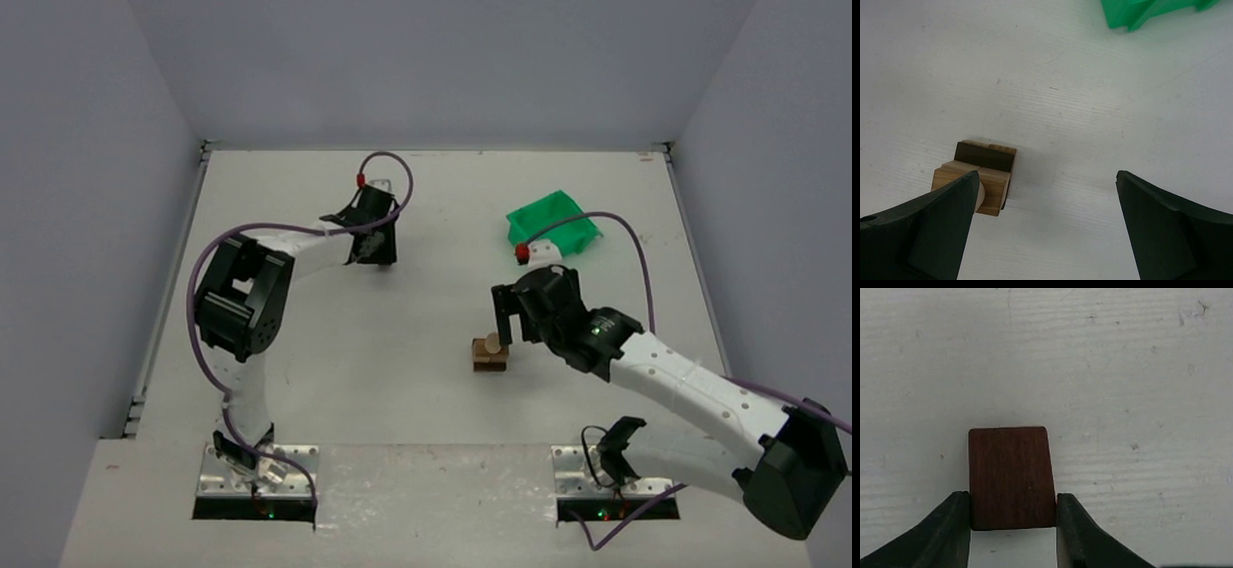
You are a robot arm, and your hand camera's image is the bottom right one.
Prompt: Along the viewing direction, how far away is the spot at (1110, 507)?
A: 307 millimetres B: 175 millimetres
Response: B

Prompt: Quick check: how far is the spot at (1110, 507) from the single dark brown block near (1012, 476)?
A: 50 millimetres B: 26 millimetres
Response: A

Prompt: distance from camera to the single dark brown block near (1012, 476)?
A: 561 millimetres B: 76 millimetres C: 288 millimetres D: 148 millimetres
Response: D

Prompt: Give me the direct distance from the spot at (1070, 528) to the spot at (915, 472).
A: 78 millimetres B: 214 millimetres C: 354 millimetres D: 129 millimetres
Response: A

